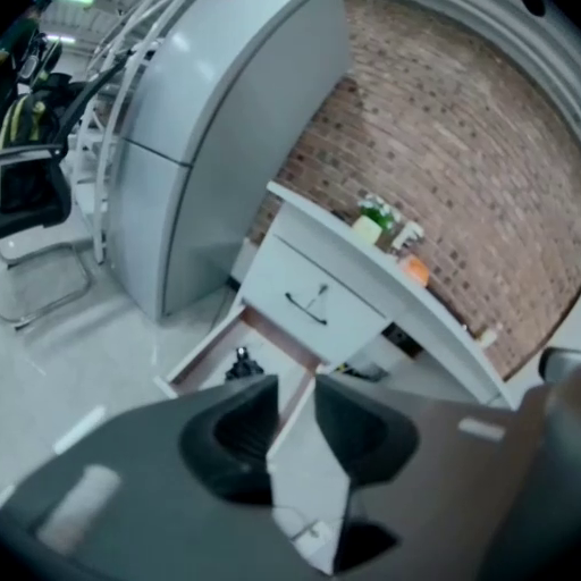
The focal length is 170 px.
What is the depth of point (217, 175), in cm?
45.4
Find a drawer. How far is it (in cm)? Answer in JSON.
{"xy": [284, 285], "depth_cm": 37.6}
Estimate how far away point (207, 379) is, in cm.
41.5
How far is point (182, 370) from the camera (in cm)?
33.1
